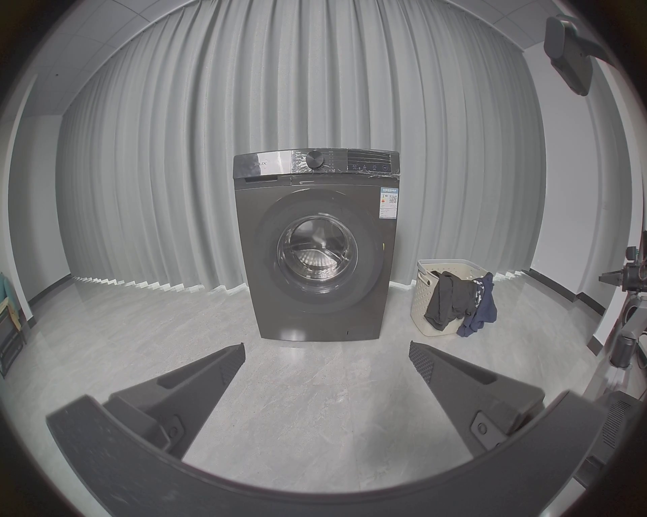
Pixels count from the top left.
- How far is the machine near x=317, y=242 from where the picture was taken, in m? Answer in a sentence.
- I'd estimate 0.656 m.
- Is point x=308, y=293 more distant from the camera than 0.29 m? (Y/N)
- Y
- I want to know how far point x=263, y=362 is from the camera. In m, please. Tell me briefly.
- About 0.692 m.
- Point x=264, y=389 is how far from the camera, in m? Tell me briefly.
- Close to 0.568 m.
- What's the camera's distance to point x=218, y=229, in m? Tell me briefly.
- Roughly 1.118 m.
